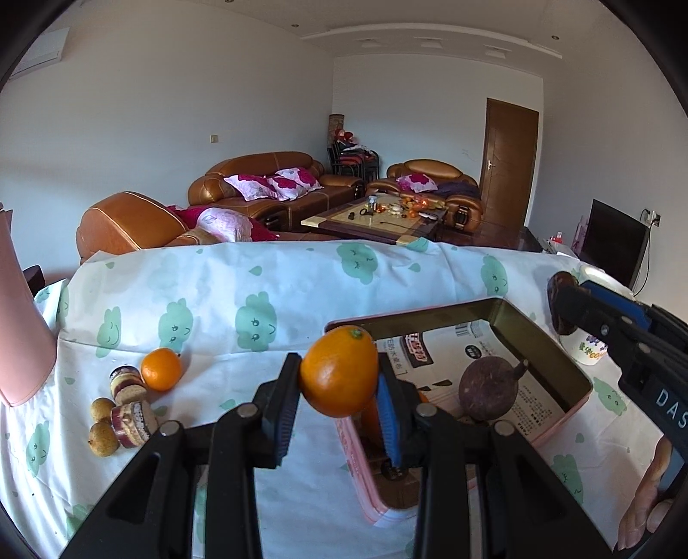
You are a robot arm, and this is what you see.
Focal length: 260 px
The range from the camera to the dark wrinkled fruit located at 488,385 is 6 inches.
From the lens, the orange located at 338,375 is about 4 inches away.
